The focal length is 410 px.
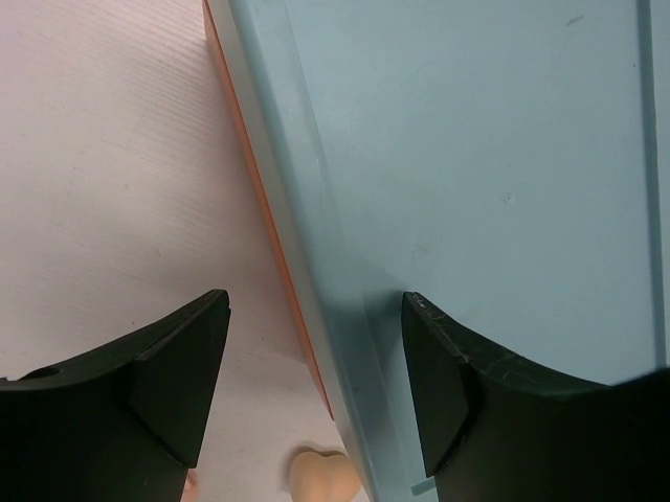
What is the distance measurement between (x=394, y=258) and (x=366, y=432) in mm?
67

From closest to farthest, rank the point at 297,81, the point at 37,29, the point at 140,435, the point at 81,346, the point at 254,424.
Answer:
the point at 140,435 → the point at 297,81 → the point at 37,29 → the point at 81,346 → the point at 254,424

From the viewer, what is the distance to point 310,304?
15.8 cm

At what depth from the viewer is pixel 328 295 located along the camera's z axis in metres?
0.139

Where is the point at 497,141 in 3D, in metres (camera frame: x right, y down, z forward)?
(0.060, -0.040, 0.144)

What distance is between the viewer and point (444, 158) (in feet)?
0.462

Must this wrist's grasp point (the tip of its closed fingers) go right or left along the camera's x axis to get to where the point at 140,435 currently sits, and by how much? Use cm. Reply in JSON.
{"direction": "left", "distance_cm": 3.3}

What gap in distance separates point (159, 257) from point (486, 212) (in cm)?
20.1

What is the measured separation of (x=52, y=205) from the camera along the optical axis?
241mm

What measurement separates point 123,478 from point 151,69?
0.232 m

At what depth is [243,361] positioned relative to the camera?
291 millimetres

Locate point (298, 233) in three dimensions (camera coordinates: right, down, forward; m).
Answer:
(-0.009, -0.007, 0.134)

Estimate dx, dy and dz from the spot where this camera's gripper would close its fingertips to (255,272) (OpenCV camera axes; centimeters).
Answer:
(-4.3, -0.5, 13.1)

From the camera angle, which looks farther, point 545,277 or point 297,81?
point 545,277

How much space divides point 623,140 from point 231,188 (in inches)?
8.15

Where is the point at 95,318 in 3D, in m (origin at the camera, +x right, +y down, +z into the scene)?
(-0.147, 0.040, 0.260)

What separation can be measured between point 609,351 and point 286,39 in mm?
182

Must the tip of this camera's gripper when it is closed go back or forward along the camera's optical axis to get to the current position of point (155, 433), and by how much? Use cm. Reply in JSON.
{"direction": "back", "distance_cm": 5.9}

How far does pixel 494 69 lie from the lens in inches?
5.46

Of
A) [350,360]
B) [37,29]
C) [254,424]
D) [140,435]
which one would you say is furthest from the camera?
[254,424]

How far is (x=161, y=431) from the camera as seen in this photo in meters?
0.093

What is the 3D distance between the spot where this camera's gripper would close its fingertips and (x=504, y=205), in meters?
0.078

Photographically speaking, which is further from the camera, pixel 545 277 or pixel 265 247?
pixel 265 247

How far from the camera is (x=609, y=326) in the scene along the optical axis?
17.5 cm

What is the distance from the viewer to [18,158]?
0.232 metres

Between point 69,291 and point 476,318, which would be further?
point 69,291
